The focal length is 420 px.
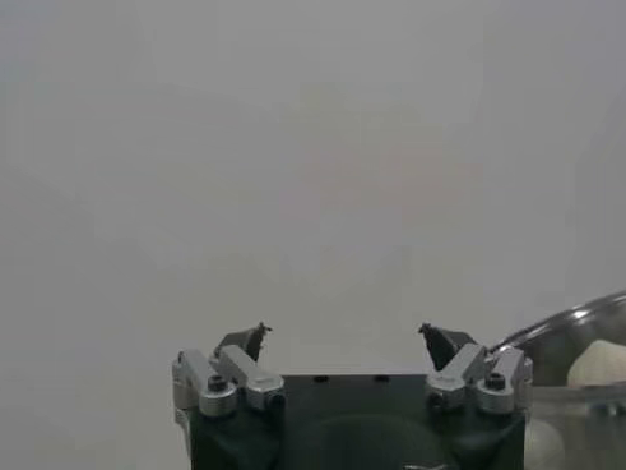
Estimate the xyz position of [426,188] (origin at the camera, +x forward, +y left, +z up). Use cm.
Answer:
(64.2, -17.5, 7.1)

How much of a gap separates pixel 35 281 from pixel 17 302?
0.034 m

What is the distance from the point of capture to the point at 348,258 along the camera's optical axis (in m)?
0.618

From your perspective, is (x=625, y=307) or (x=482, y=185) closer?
(x=625, y=307)

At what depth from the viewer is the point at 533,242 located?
0.647 metres

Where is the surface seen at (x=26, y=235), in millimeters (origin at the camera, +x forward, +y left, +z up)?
(570, 387, -1)

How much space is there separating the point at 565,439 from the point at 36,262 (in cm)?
62.4

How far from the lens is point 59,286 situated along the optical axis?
0.573 metres

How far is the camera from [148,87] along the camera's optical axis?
1.981 feet

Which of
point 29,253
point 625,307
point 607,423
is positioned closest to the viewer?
point 607,423

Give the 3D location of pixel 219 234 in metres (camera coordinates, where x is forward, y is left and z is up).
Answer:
(0.603, 0.133, 0.001)

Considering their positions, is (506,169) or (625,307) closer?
(625,307)

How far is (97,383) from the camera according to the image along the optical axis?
57.0cm

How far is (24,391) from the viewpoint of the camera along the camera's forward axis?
0.557 meters

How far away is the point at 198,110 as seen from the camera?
2.007ft

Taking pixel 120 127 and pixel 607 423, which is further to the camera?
pixel 120 127

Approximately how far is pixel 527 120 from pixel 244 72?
18.04 inches

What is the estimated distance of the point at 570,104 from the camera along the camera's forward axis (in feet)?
2.257

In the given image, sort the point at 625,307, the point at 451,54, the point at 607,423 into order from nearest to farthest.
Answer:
1. the point at 607,423
2. the point at 625,307
3. the point at 451,54

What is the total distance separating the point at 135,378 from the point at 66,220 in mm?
236

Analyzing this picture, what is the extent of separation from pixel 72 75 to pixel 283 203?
34.4 cm

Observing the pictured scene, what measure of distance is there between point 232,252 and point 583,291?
54.2 cm

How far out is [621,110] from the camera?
2.302 ft
